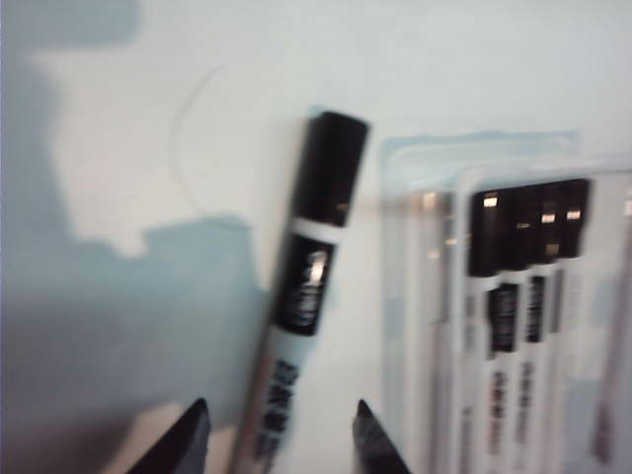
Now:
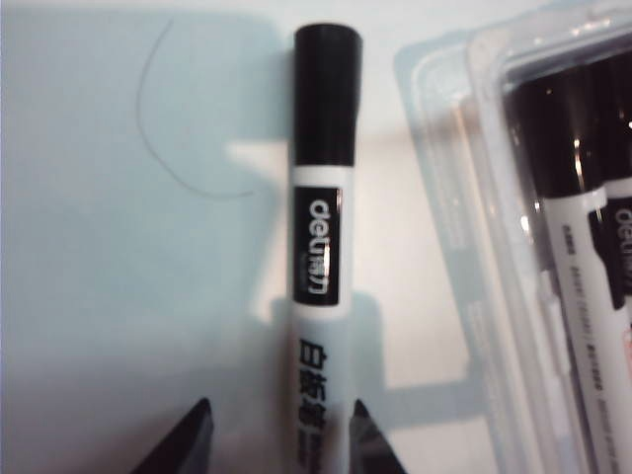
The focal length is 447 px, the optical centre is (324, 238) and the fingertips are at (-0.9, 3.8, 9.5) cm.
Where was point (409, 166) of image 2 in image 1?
[373, 228]
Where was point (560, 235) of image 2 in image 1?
[465, 302]
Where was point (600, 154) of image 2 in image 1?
[503, 252]
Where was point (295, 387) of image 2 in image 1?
[263, 398]
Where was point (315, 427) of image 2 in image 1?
[276, 432]
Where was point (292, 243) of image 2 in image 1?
[281, 278]
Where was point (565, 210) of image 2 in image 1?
[473, 286]
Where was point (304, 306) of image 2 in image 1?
[286, 333]
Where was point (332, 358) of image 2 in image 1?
[301, 378]
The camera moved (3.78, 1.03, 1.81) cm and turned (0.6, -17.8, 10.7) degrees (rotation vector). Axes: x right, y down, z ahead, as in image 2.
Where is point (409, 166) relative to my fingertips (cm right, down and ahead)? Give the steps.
In image 1: (373, 228)
Lens distortion: small
Corrected for the turn = (373, 228) rotated by (-0.6, 17.8, -10.7) degrees = (520, 209)
Shift in x = 520 - 409 = 111 px
Pixels from centre = 520 - 324 = 196 px
Depth = (focal length * move right - pixels from centre * move ahead) / shift = (447 * 3.78 - 196 * 1.81) / 111 = (1689.66 - 354.76) / 111 = 1334.9 / 111 = 12.0 cm
Right of the camera = (x - centre x) * depth / focal length = (409 - 324) * 12.0 / 447 = 2.3 cm
Down from the camera = (y - centre y) * depth / focal length = (166 - 238) * 12.0 / 447 = -1.9 cm
Offset = (right, down, depth) - fingertips = (2.3, -1.9, 12.0) - (-0.9, 3.8, 9.5) = (3.2, -5.7, 2.5) cm
Would closing now pinch that exact spot? no
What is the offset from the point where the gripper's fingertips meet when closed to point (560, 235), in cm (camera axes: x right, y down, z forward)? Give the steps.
In image 1: (465, 302)
Lens distortion: small
Corrected for the turn = (465, 302) rotated by (-0.6, 17.8, -10.7) degrees = (653, 272)
Shift in x = 653 - 560 = 93 px
Pixels from centre = 653 - 324 = 329 px
Depth = (focal length * move right - pixels from centre * move ahead) / shift = (447 * 3.78 - 329 * 1.81) / 93 = (1689.66 - 595.49) / 93 = 1094.17 / 93 = 11.8 cm
Right of the camera = (x - centre x) * depth / focal length = (560 - 324) * 11.8 / 447 = 6.2 cm
Down from the camera = (y - centre y) * depth / focal length = (235 - 238) * 11.8 / 447 = -0.1 cm
Offset = (right, down, depth) - fingertips = (6.2, -0.1, 11.8) - (-0.9, 3.8, 9.5) = (7.1, -3.9, 2.3) cm
Would closing now pinch that exact spot? no
